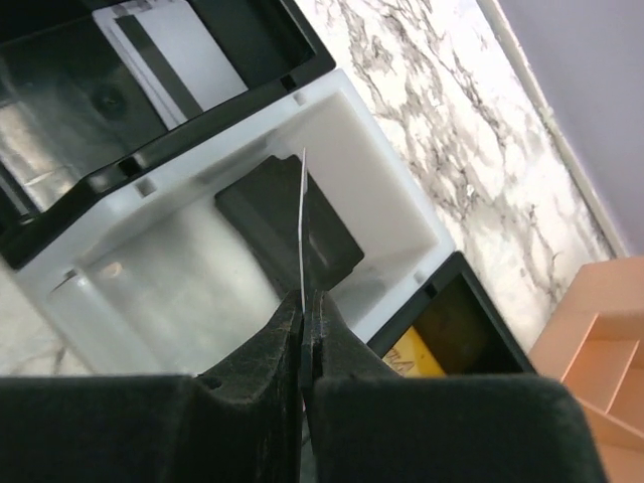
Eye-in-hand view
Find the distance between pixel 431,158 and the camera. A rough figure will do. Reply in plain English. From the lens, pixel 431,158 is about 36 centimeters away.
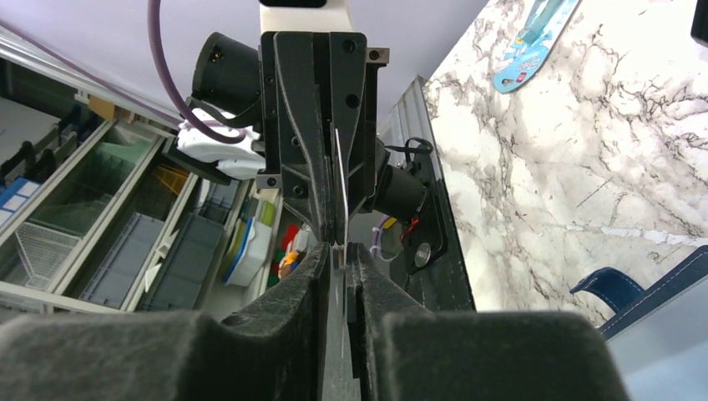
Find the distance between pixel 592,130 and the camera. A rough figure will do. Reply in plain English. From the lens, pixel 592,130 is about 29 centimeters away.
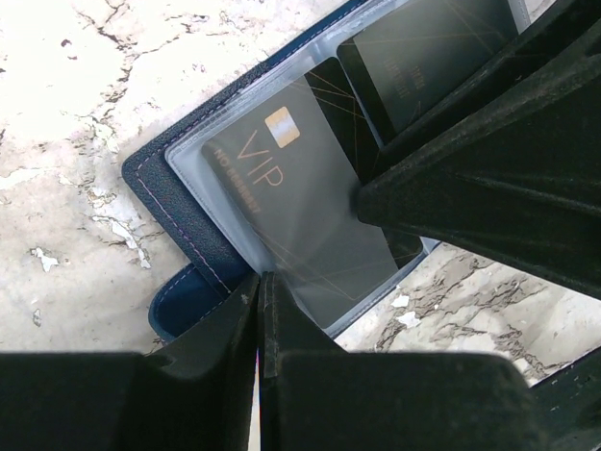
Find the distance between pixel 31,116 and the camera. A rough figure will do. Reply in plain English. From the lens, pixel 31,116 is about 12 centimeters away.
